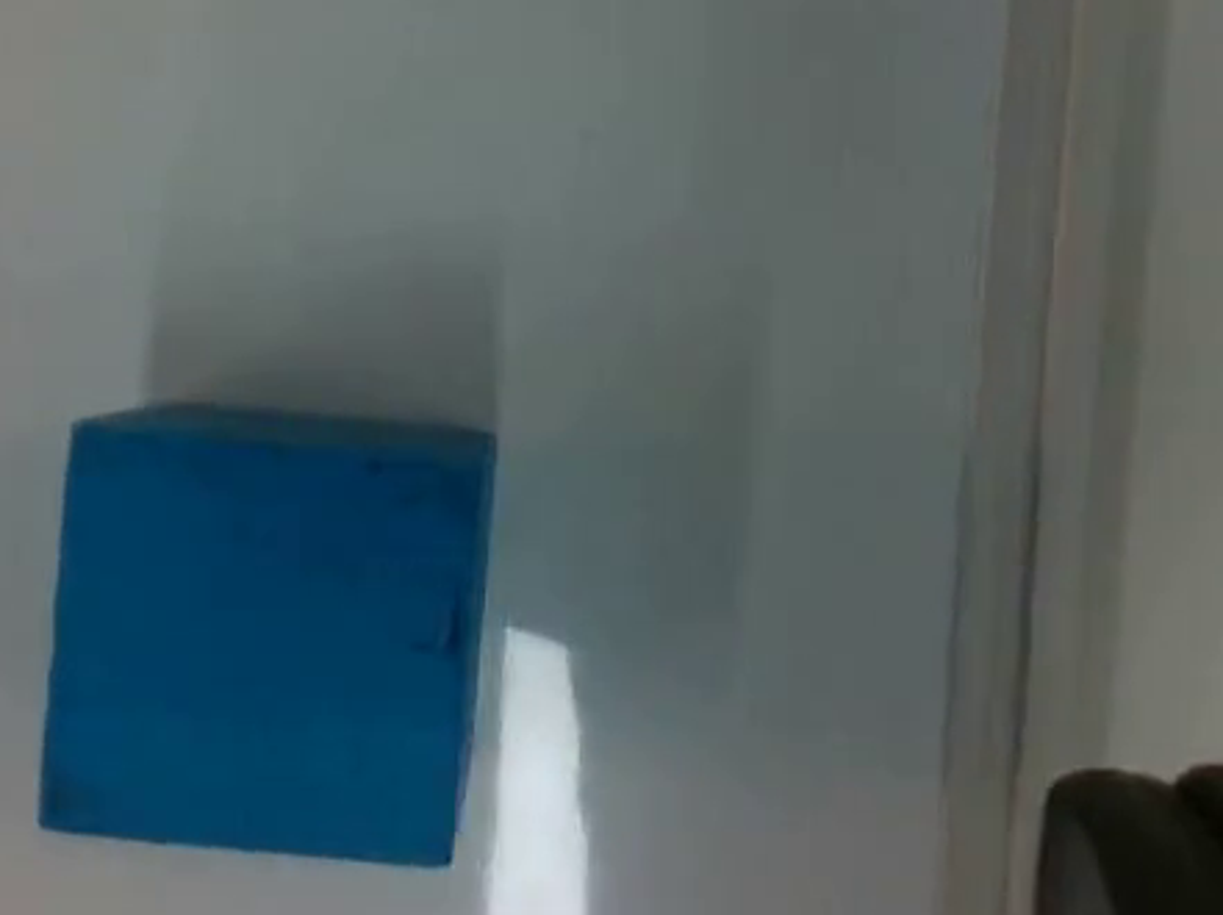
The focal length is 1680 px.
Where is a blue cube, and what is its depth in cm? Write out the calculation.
Pixel: (267, 633)
Edges: (53, 614), (479, 650)
Apparent size = sqrt((479 - 53)^2 + (650 - 614)^2) = 428 px
Physical size ≈ 5.0 cm
Depth = focal length * physical size / apparent size = 1680 * 5.0 / 428 = 19.6 cm
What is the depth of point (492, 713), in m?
0.25
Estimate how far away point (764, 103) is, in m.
0.24
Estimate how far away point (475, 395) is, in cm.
24.8
